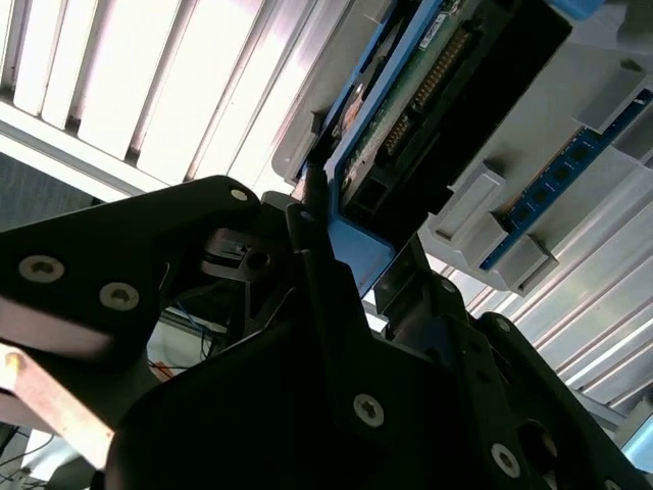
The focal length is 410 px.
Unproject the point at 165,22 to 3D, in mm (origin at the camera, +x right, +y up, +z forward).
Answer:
(-90, 125, 227)

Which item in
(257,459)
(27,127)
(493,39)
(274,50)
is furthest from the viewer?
(27,127)

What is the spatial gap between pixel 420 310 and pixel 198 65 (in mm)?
204

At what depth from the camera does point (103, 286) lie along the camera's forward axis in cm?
6.7

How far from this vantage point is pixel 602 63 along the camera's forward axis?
226 millimetres

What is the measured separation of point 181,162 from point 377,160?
0.20 m

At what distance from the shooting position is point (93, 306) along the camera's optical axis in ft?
0.21

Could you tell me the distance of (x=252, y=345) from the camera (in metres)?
0.07

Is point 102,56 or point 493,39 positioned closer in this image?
point 493,39

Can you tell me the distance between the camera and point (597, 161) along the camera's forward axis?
258mm

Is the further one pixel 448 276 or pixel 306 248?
pixel 448 276

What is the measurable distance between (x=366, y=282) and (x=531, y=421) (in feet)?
0.19

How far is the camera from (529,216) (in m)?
0.25

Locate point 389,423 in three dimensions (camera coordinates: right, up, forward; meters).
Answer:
(0.010, -0.029, 0.064)

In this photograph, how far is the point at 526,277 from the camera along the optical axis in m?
0.28

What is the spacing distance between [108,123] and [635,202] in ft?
1.18

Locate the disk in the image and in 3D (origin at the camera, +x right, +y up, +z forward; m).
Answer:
[440,71], at (0.028, 0.042, 0.098)

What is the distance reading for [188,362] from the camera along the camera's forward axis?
137.0 cm
